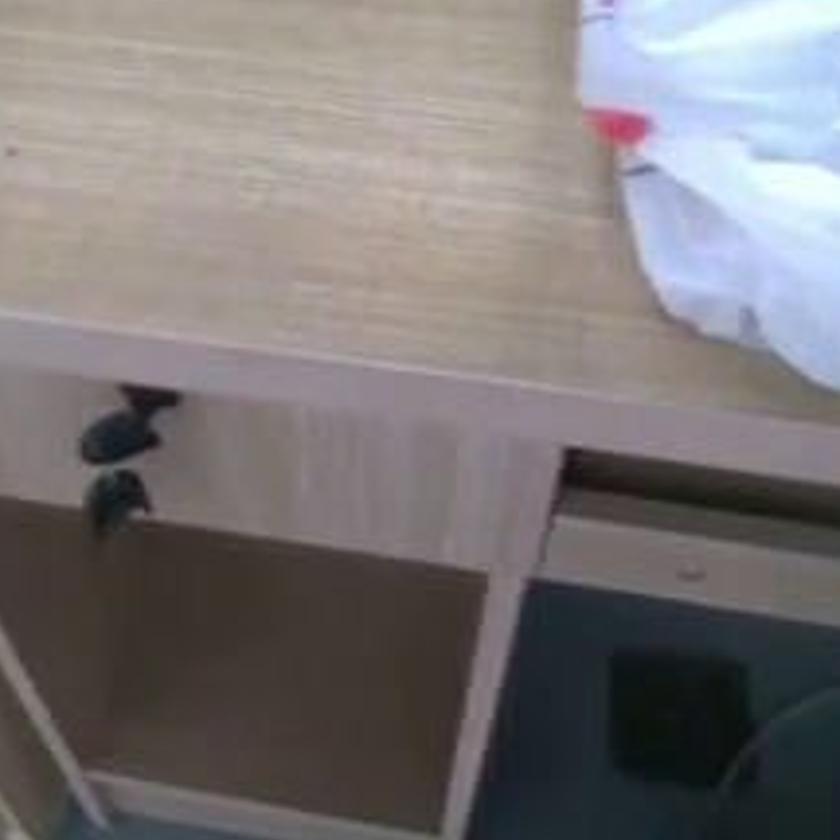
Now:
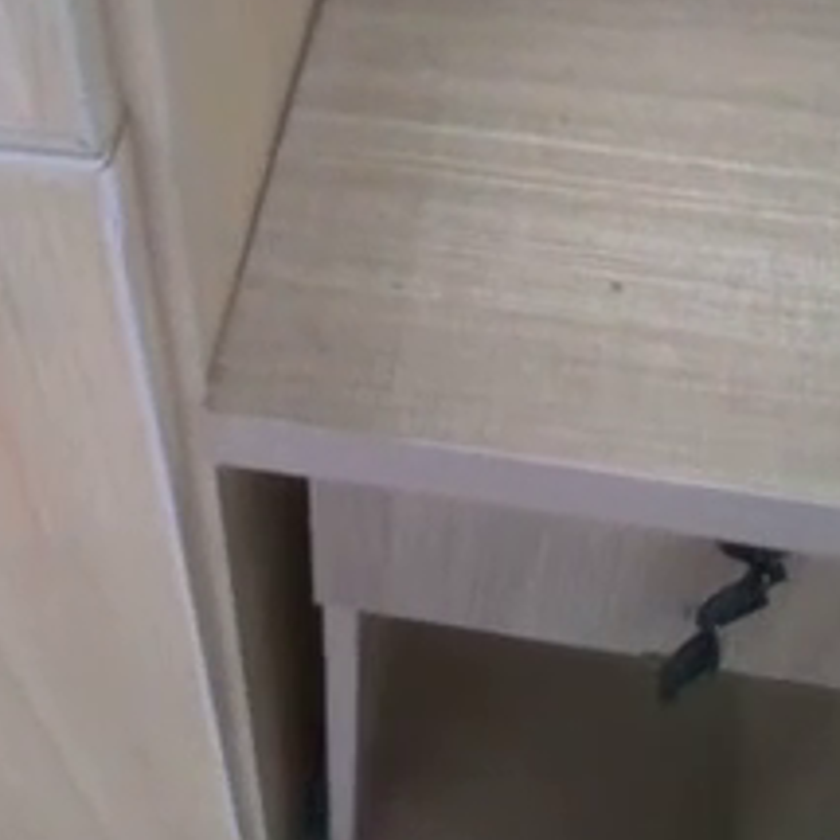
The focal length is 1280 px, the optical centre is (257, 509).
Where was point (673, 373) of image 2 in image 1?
[37, 223]
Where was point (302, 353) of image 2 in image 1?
out of view
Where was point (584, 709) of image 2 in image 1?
[322, 629]
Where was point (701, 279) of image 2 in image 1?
[89, 144]
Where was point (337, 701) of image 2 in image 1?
out of view
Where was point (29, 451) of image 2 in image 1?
out of view
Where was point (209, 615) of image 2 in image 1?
out of view
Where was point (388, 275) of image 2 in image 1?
out of view
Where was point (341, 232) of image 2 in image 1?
out of view
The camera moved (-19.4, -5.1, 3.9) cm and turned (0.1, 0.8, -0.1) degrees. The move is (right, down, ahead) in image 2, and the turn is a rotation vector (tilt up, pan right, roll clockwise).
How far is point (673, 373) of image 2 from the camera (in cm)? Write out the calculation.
Same point in image 1: (37, 223)
Lens distortion: small
With the camera's turn undone = (37, 223) rotated by (-0.1, -0.8, 0.1) degrees = (19, 224)
Shift in x = 19 - 673 = -654 px
Pixels from centre = 19 - 257 = -238 px
Depth = (focal length * move right - pixels from centre * move ahead) / shift = (1280 * (-19.4) - (-238) * 3.9) / (-654) = (-24832 - (-928.2)) / (-654) = -23903.8 / (-654) = 36.6 cm
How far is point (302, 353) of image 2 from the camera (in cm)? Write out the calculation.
Same point in image 1: out of view, so can't triangulate
Estimated depth ~ 37.0 cm
